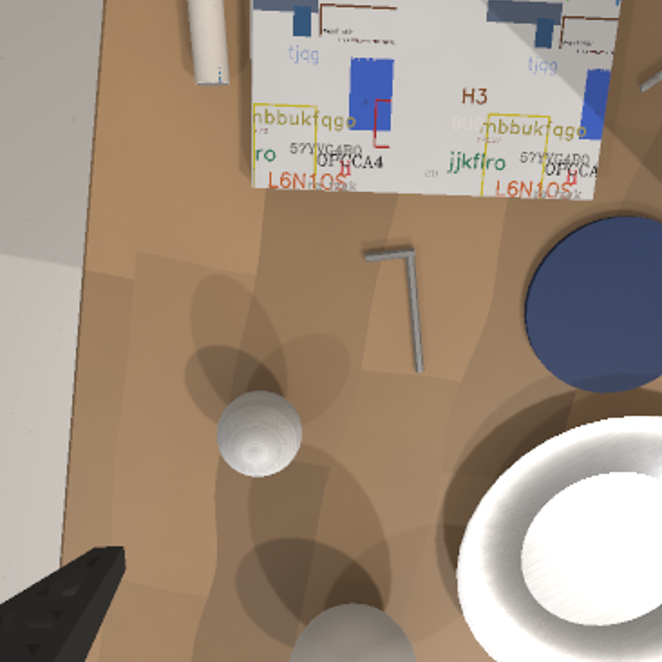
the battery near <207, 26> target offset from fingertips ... Left: 2.4 in, up: 4.3 in, forward: 7.4 in.
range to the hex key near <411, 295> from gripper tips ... 7.9 in.
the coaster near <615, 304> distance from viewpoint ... 11.7 in.
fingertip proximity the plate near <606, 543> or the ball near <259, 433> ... The ball.
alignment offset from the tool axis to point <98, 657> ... Left: 5.8 in, down: 8.5 in.
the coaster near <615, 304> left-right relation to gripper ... Right.
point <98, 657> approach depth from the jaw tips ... 8.0 in.
